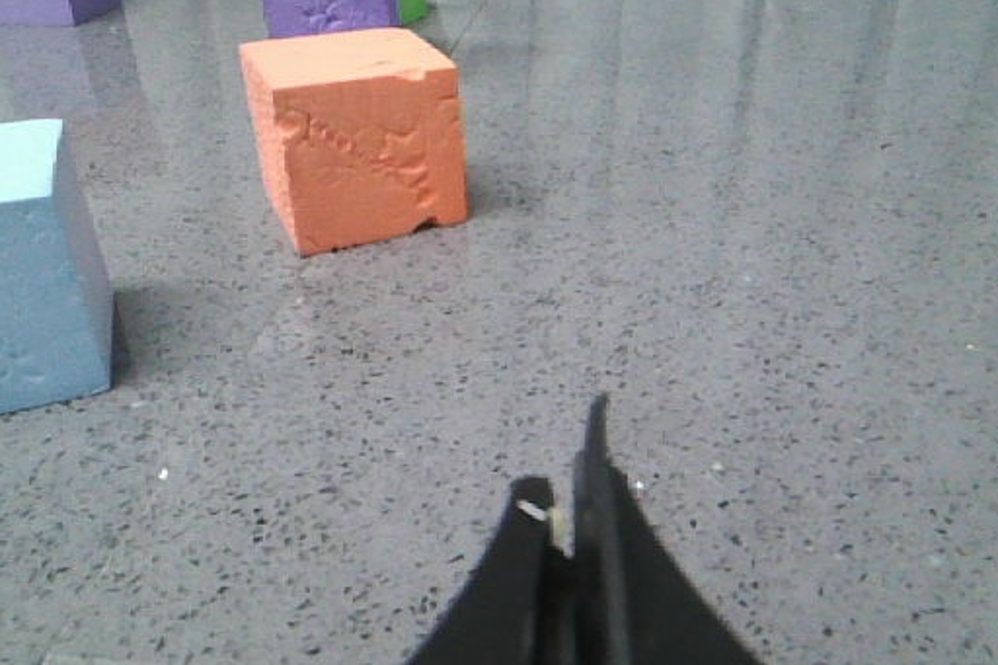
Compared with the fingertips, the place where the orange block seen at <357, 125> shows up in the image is higher.
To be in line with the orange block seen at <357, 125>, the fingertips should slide 7.0 cm left.
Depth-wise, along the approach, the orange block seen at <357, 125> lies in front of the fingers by 22.0 cm.
